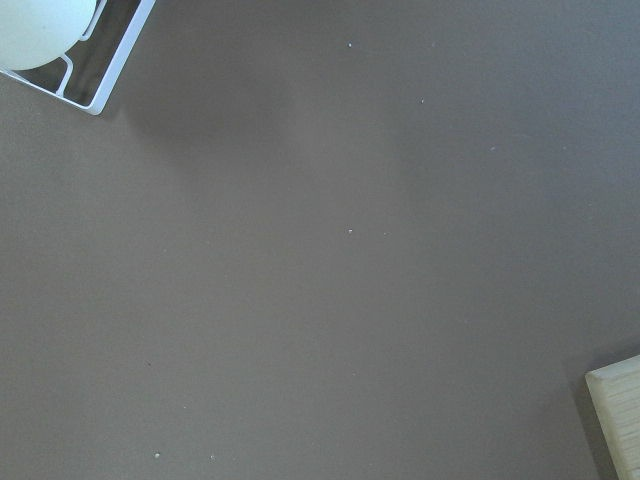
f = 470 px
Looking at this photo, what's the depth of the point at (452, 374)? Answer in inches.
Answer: approximately 12.8 in
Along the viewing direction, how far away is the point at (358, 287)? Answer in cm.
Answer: approximately 32.9 cm
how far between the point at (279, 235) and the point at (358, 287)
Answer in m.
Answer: approximately 0.067 m
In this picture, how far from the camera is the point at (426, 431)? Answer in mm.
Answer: approximately 324 mm
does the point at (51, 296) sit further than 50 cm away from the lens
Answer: no
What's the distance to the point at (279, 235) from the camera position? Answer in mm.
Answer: approximately 330 mm
